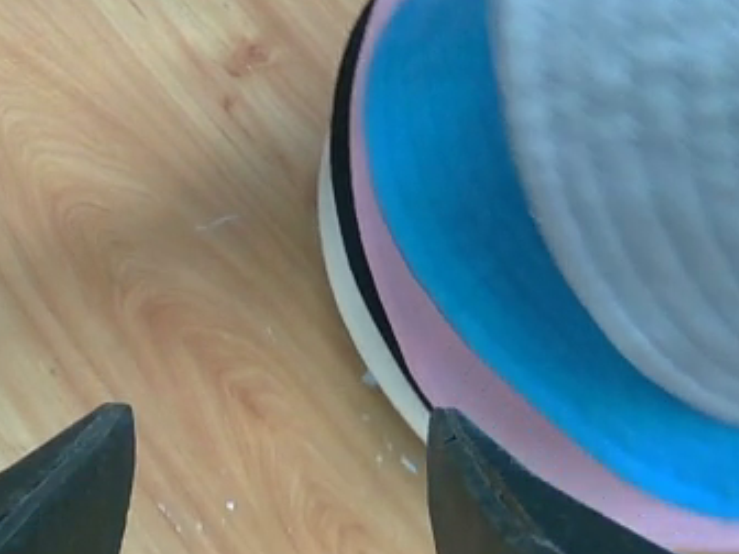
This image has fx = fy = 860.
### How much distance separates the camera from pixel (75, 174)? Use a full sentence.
The estimated depth of pixel (75, 174) from the camera is 355 mm.

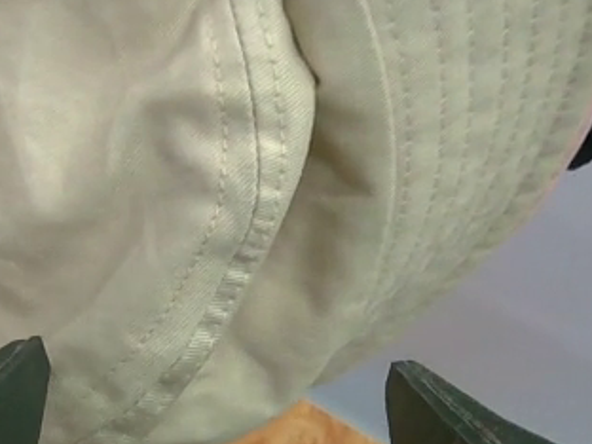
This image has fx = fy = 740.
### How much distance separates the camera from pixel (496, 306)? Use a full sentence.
The estimated depth of pixel (496, 306) from the camera is 748 mm.

